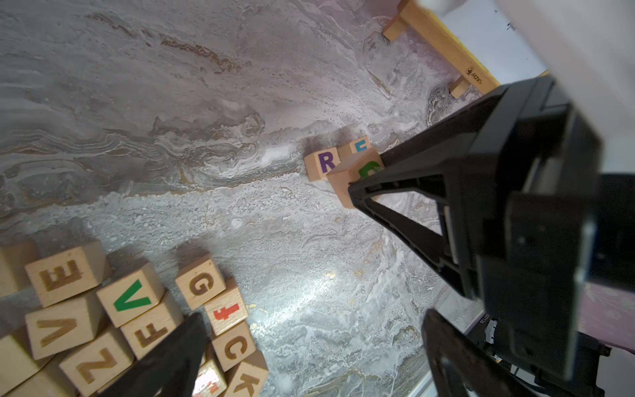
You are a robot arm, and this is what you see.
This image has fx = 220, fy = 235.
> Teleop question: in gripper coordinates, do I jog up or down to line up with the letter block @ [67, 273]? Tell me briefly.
Move down.
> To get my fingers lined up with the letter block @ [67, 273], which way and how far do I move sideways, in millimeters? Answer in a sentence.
Centering the tool tip on the letter block @ [67, 273] calls for a sideways translation of 170 mm to the left.
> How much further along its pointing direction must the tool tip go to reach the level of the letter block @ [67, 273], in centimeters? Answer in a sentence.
Ignoring sideways offset, the letter block @ [67, 273] is ahead of the fingertips along the gripper's axis by 5.2 cm.
